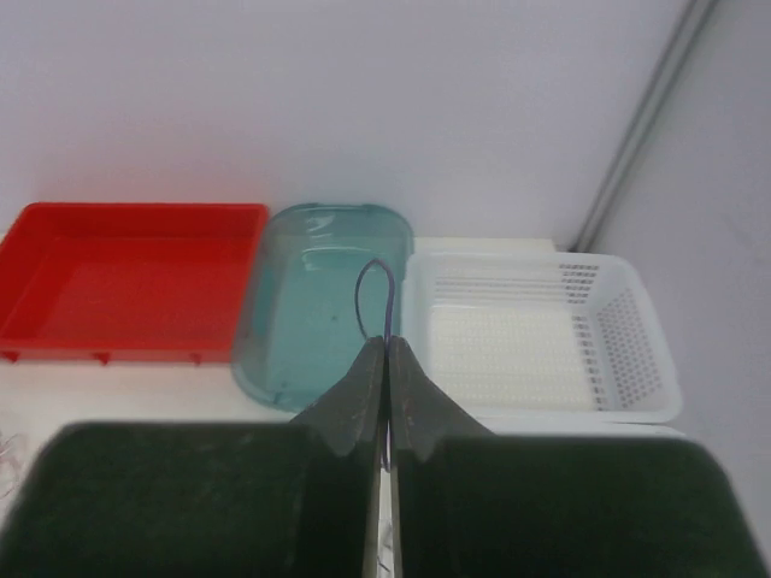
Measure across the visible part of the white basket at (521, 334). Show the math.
True size ≈ 36.0 cm
Edges: (403, 335), (664, 339)
Apparent size = √((664 - 403)² + (339 - 335)²) = 261 px
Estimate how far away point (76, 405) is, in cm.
68.6
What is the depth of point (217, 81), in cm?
65.6
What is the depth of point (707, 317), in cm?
55.8
